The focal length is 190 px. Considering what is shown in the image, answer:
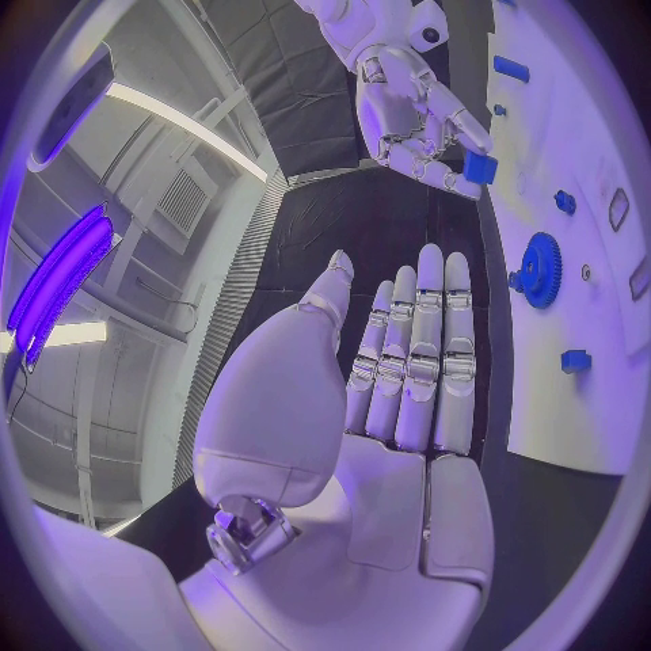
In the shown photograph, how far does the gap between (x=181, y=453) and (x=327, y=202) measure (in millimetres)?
2160

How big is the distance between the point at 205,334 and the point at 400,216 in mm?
1860

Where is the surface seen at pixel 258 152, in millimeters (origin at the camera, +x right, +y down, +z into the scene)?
(-965, -1943, 2042)

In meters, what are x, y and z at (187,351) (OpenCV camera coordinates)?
(-1.566, 0.234, 1.714)

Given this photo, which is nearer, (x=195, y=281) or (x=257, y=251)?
(x=257, y=251)

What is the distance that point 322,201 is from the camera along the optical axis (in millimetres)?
1129

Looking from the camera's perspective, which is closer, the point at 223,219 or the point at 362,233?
the point at 362,233

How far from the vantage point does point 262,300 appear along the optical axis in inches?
46.38

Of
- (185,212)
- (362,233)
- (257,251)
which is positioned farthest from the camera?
(185,212)

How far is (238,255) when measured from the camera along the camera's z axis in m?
1.59

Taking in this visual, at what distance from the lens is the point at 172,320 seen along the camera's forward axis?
6.438 feet

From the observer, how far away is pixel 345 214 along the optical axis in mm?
999

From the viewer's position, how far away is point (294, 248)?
3.728ft

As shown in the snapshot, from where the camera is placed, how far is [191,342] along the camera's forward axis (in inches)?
67.52

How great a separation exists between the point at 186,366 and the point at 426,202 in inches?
94.23

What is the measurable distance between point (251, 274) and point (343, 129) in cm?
107.2

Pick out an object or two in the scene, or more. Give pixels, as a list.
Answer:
- small blue block (479, 167)

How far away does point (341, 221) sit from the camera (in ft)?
3.28
